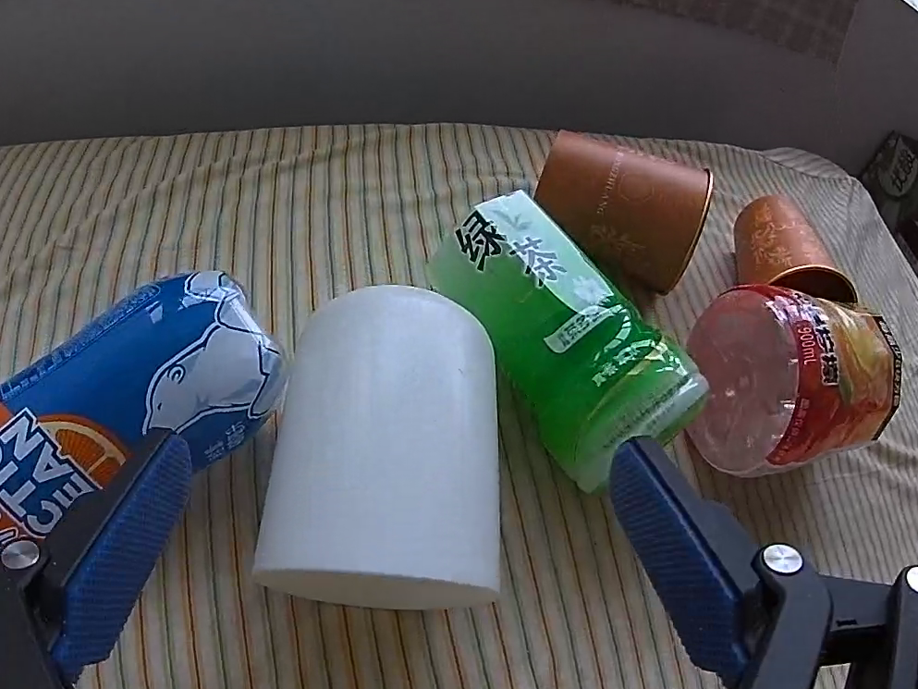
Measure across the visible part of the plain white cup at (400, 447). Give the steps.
Real size: about 6.5 cm
Opposite edges: (278, 435), (498, 458)
Apparent size = sqrt((498 - 278)^2 + (458 - 435)^2) = 221 px
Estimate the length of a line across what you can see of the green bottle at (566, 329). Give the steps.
Real size: about 5.3 cm
Opposite edges: (513, 382), (612, 285)
Apparent size = sqrt((612 - 513)^2 + (382 - 285)^2) = 139 px
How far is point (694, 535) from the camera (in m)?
0.074
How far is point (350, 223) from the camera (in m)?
0.283
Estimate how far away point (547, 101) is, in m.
0.460
